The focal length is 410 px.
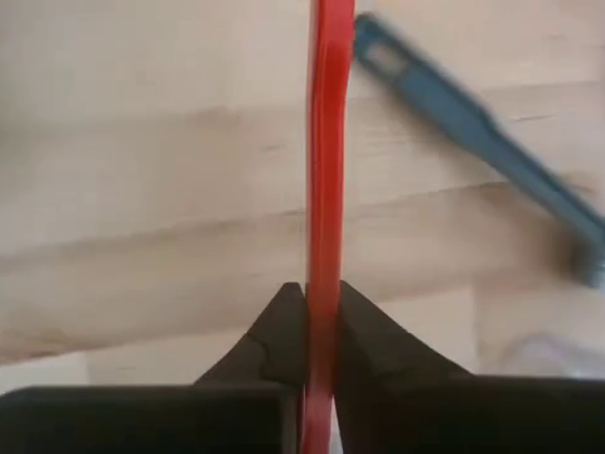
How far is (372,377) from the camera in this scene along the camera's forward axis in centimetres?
6.5

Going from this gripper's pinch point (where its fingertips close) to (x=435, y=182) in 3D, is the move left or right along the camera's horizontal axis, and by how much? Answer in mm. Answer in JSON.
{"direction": "right", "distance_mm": 61}

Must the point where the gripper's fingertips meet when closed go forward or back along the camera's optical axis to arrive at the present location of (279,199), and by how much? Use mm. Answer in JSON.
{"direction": "forward", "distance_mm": 69}

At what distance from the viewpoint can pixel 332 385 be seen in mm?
89

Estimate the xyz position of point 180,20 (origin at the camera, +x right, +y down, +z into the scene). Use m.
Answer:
(-0.047, -0.080, 0.156)

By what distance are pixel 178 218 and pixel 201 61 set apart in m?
0.06

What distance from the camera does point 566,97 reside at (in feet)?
0.72

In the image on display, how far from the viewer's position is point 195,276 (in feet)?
0.56

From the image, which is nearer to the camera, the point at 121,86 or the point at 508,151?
the point at 121,86

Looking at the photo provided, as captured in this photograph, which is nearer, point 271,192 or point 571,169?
point 271,192

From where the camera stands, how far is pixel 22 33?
5.49 inches

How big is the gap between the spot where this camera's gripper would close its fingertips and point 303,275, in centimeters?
7.6

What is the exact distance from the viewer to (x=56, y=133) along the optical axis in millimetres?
147

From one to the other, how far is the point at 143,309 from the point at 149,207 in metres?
0.04

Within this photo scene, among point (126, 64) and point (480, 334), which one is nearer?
point (126, 64)

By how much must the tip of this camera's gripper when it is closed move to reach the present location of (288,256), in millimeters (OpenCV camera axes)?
(-10, -6, 74)

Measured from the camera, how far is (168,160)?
161 mm

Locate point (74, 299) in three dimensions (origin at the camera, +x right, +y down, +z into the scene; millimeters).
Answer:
(-91, 29, 157)

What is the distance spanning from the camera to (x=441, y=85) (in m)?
0.19

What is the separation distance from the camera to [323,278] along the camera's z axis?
3.50 inches

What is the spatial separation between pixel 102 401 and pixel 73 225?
141 mm

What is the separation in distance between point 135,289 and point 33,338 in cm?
4.3

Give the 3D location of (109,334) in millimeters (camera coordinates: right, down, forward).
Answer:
(-80, 44, 163)

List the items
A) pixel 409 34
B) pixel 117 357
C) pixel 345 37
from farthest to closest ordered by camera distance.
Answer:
pixel 409 34
pixel 117 357
pixel 345 37

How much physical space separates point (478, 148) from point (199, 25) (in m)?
0.13

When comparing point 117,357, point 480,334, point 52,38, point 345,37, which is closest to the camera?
point 345,37
